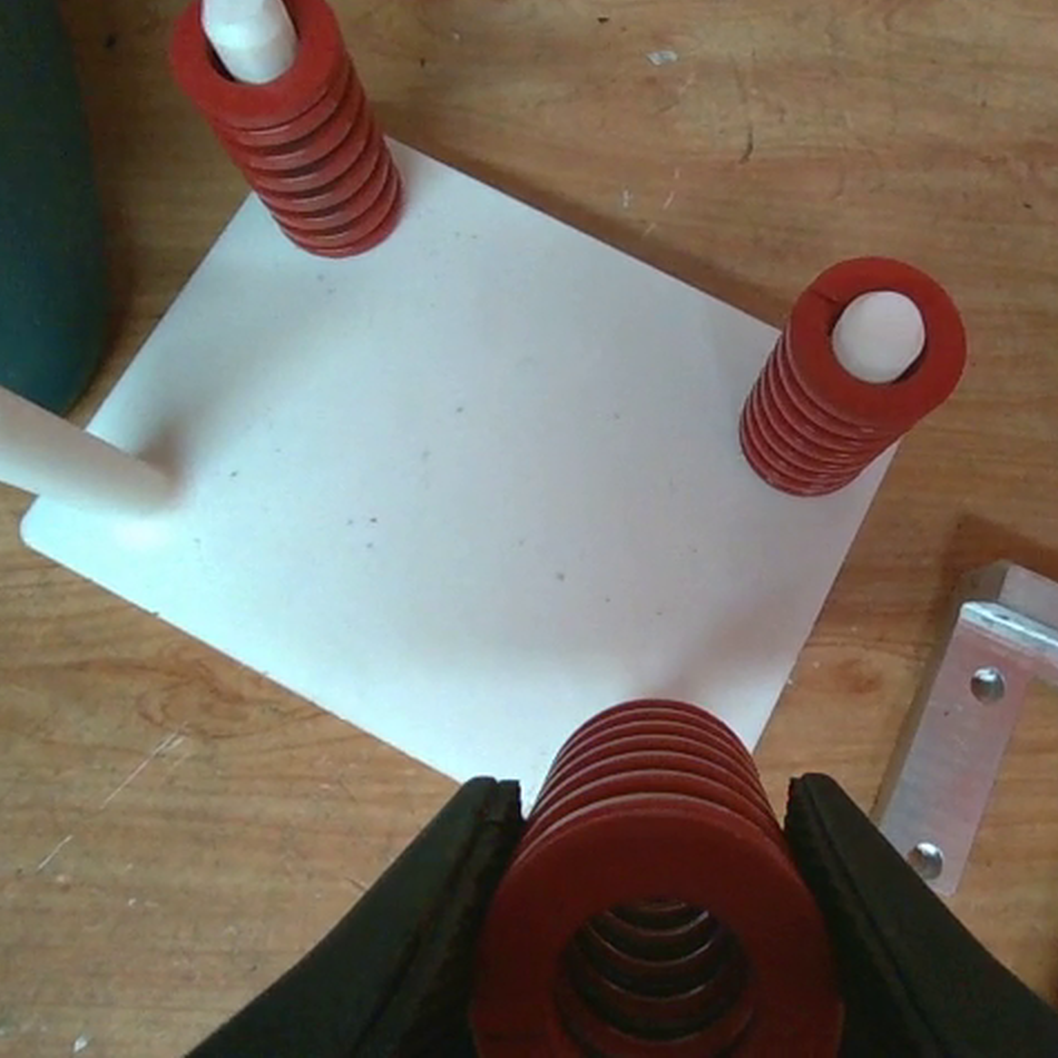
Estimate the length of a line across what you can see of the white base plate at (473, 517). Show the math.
Physical size ≈ 15.8 cm
Edges: (167, 314), (797, 652)
Size in the image = √((797 − 167)² + (652 − 314)²) = 715 px
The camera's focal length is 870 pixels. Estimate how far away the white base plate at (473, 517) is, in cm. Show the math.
Distance from the camera = focal length × physical size ÷ size in the image = 870 × 15.8 ÷ 715 = 19.2 cm
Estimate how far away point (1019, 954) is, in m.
0.187
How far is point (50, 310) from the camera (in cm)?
17.6
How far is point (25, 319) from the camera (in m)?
0.167
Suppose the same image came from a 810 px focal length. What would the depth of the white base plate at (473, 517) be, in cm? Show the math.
Distance from the camera = focal length × physical size ÷ size in the image = 810 × 15.8 ÷ 715 = 17.9 cm
